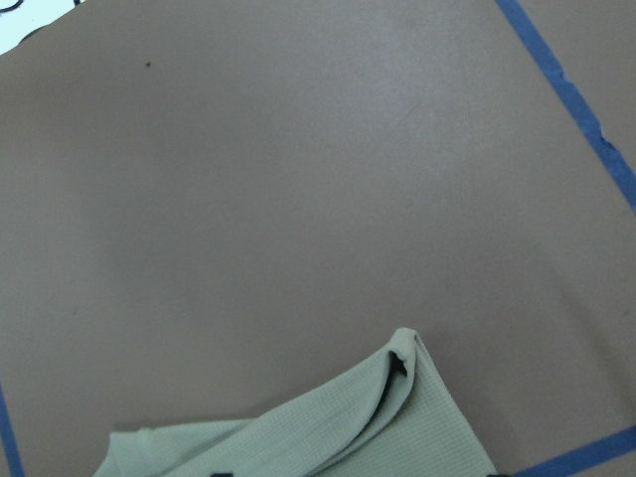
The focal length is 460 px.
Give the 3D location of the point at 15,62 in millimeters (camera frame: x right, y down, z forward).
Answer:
(-230, -133, 347)

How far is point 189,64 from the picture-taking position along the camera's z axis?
310mm

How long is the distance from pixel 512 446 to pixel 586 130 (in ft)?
0.55

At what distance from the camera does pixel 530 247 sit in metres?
0.24

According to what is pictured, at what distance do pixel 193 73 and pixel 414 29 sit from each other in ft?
0.48

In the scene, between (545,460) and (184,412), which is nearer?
(545,460)

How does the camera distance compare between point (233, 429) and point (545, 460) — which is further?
point (233, 429)

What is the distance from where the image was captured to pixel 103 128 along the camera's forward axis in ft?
1.04

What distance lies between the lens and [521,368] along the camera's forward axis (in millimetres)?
231

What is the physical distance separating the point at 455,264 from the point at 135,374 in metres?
0.20

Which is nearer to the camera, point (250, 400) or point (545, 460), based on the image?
point (545, 460)

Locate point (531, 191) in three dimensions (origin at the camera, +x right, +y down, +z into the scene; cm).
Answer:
(11.3, -2.4, 24.4)

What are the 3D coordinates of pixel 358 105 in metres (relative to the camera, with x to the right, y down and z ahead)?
(0.023, -0.079, 0.276)

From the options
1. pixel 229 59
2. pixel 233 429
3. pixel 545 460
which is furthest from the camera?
pixel 229 59

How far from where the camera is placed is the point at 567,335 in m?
0.23

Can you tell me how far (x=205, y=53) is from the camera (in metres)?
0.31

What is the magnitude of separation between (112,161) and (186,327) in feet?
0.41

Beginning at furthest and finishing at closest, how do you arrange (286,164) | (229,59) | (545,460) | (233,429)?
(229,59), (286,164), (233,429), (545,460)

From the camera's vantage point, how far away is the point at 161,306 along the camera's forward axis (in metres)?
0.28

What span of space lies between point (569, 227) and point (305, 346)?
154 millimetres

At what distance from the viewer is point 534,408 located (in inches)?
8.91

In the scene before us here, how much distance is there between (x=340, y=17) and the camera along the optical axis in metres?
0.29
